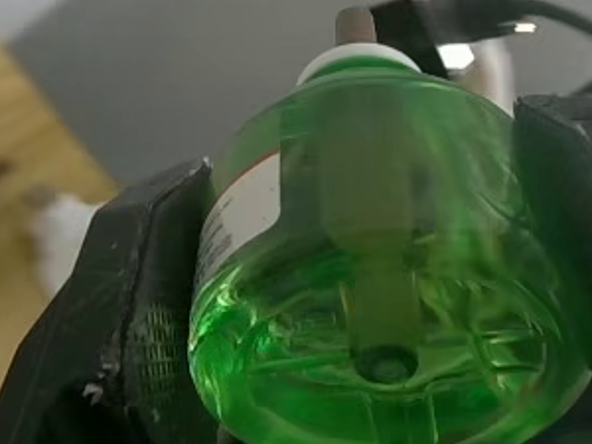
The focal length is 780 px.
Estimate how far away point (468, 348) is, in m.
0.081
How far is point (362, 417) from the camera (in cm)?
8.8
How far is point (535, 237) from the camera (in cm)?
8.0
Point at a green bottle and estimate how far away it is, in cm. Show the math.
Pixel: (368, 279)
Endpoints: (196, 283), (540, 236)
Apparent span = sqrt((540 - 196)^2 + (283 - 236)^2) = 347 px
Actual span: about 3.6 cm
Distance from the camera = focal length * actual span / apparent span = 780 * 3.6 / 347 = 8.1 cm
